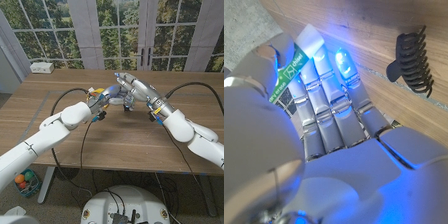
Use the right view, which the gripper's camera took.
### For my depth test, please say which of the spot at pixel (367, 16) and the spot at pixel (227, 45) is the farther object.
The spot at pixel (227, 45).

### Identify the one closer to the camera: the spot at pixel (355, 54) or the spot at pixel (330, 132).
The spot at pixel (330, 132).

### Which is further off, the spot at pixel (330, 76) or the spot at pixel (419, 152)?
The spot at pixel (330, 76).

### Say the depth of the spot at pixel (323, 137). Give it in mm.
About 131 mm.

